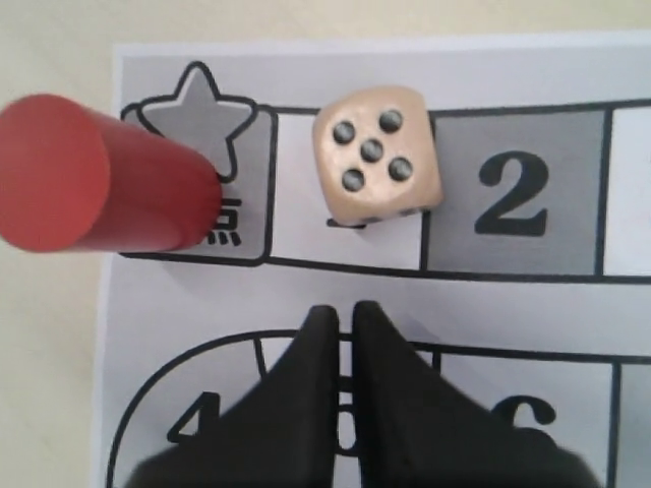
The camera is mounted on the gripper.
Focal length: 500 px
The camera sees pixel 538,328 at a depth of 0.139m.
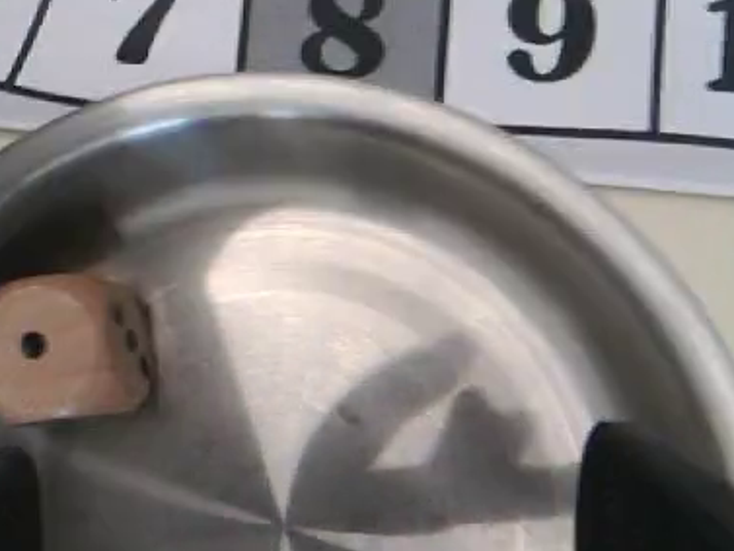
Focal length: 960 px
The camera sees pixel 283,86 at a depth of 0.176m.
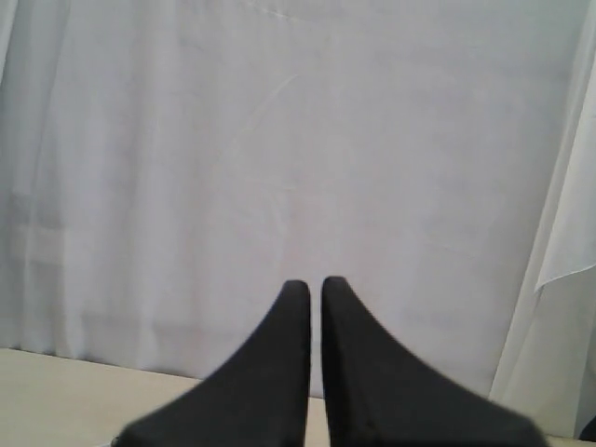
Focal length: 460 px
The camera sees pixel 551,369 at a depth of 0.920m.
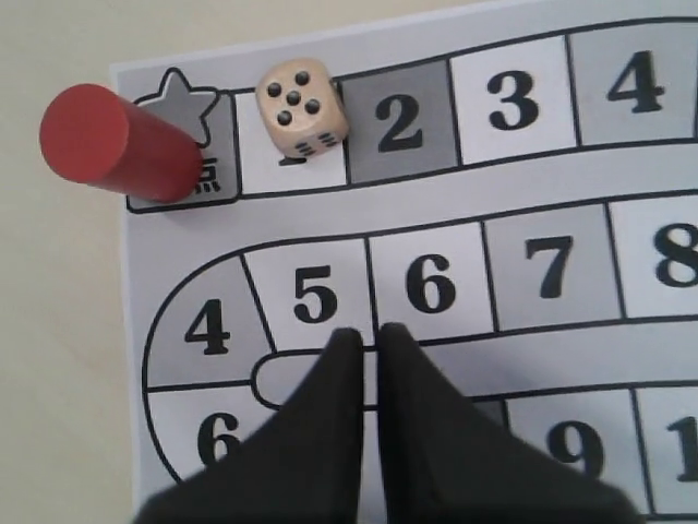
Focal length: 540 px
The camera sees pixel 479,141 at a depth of 0.217m.
